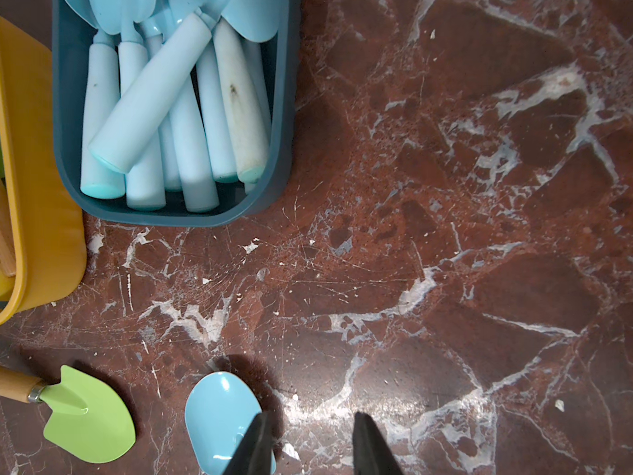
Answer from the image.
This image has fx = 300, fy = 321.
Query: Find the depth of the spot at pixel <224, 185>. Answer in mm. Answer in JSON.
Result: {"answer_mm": 244}
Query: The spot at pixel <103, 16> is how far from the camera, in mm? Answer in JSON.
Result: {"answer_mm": 217}
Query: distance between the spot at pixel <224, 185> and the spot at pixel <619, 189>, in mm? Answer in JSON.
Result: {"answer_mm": 270}
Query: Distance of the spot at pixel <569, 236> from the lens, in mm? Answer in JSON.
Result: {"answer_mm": 204}
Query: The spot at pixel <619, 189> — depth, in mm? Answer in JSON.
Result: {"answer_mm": 198}
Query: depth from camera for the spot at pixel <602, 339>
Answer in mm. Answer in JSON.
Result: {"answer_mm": 200}
